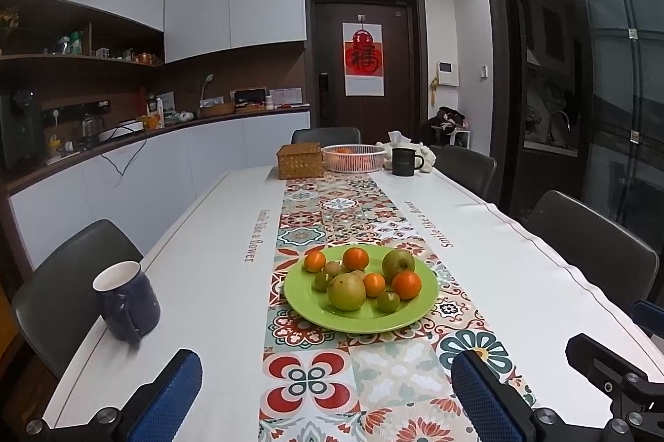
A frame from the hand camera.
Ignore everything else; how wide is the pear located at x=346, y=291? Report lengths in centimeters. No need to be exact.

Something like 5 centimeters.

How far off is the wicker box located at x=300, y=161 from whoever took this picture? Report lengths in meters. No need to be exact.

Its depth is about 1.02 meters.

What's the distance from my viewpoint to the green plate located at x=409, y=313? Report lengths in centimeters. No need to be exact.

Roughly 37 centimeters.

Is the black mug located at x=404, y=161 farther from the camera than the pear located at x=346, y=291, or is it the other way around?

That would be the black mug.

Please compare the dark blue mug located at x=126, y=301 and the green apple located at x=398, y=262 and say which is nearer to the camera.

Should be the dark blue mug.

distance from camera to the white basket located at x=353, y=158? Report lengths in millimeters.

I'd estimate 1071 millimeters.

